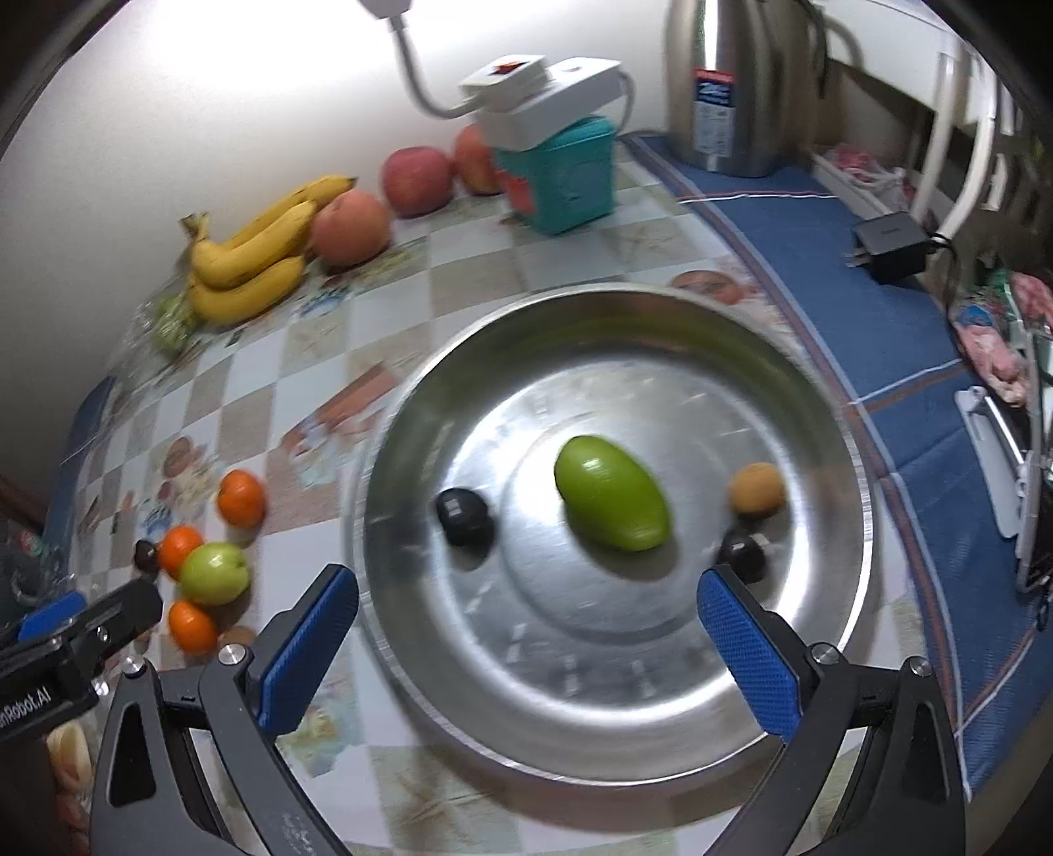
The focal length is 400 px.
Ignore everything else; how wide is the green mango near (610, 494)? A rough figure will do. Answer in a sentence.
I'd say 4 cm.
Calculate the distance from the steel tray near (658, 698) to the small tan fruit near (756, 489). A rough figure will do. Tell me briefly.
approx 10 cm
